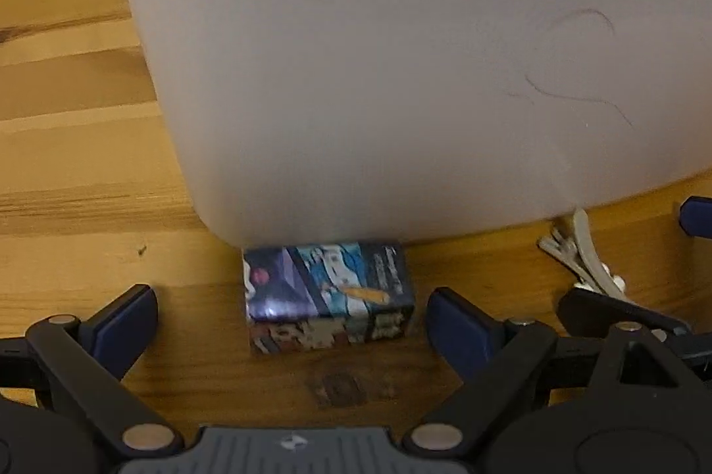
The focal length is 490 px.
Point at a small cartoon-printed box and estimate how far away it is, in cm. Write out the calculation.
Location: (327, 294)
Edge pixels: (245, 302), (412, 290)
Apparent size = sqrt((412 - 245)**2 + (302 - 290)**2) = 167 px
True size ~ 4.9 cm
Depth = focal length * true size / apparent size = 490 * 4.9 / 167 = 14.4 cm
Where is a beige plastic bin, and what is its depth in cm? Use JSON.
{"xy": [408, 25], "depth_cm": 8.3}
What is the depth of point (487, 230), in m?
0.168
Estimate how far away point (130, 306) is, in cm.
12.5
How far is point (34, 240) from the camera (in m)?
0.172
